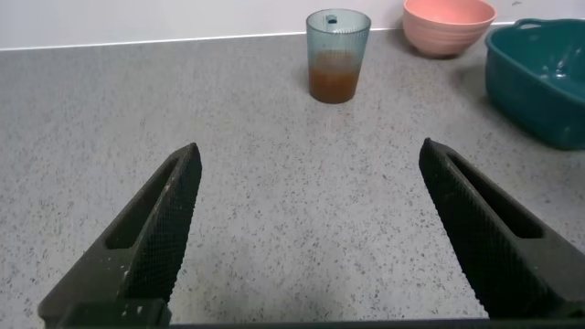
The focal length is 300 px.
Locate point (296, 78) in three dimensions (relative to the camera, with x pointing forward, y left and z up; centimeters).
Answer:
(49.5, -1.7, 14.3)

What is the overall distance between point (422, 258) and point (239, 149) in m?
0.238

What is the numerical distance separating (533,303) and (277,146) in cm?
32.3

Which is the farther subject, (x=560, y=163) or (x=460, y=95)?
(x=460, y=95)

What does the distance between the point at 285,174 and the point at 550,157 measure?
0.319m

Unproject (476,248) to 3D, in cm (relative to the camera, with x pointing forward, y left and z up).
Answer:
(8.7, -5.6, -2.5)

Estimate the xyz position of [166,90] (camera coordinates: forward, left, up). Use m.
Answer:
(0.479, 0.195, 0.118)

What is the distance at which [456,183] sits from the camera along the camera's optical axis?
3.79 inches

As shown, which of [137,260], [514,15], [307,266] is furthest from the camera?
[514,15]

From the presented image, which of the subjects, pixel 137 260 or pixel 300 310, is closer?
pixel 137 260

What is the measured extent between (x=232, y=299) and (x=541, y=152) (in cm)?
39.5

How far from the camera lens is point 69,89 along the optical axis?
0.494 meters

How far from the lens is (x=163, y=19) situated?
589 mm

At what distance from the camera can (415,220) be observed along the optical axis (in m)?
0.297

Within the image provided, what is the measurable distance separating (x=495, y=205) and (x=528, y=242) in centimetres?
1.6

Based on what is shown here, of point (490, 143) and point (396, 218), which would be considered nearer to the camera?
point (396, 218)

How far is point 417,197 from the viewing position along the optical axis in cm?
31.6

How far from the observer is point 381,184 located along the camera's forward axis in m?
0.330

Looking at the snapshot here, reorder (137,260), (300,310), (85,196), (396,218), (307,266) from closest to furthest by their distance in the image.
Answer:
(137,260)
(300,310)
(307,266)
(396,218)
(85,196)

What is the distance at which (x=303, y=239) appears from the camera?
0.285m

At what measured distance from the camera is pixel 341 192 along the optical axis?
325 mm

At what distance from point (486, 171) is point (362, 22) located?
248 mm

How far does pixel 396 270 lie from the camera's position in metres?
0.261
